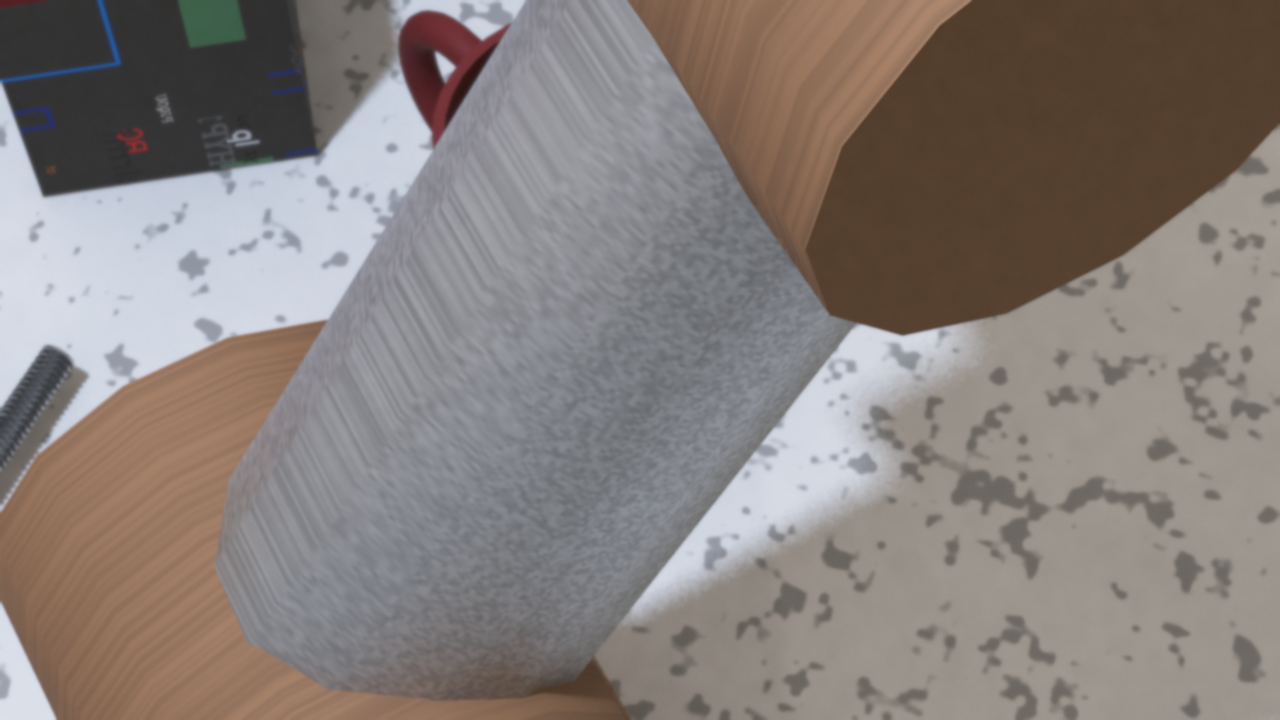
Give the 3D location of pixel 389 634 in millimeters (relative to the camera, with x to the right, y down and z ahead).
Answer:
(-43, 47, 466)

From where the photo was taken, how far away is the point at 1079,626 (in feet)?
2.254

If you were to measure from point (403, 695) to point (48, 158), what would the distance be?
317 millimetres

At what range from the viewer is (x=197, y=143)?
29.52 inches

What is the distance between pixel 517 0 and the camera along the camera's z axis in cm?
79.3

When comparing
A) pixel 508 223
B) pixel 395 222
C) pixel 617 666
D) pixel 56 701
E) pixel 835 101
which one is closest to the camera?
pixel 835 101

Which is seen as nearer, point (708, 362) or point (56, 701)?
point (708, 362)

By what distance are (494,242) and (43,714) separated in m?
0.304

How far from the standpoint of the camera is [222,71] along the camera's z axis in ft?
2.377

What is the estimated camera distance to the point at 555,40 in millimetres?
412

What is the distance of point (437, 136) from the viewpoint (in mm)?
666

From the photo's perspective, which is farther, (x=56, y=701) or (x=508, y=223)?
(x=56, y=701)

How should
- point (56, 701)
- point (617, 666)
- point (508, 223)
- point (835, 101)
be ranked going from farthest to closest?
point (617, 666)
point (56, 701)
point (508, 223)
point (835, 101)

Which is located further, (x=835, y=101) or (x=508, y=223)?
(x=508, y=223)

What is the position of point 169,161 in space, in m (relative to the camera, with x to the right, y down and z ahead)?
(-0.132, -0.056, 0.755)

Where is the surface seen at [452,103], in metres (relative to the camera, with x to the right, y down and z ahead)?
(-0.047, -0.064, 0.674)

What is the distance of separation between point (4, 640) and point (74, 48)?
155 mm

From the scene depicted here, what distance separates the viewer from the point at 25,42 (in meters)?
0.700

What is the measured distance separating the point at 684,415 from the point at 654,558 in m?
0.044

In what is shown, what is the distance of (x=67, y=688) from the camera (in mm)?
507

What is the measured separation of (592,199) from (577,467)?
50mm

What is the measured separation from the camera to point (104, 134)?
29.09 inches

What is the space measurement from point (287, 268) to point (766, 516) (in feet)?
0.500
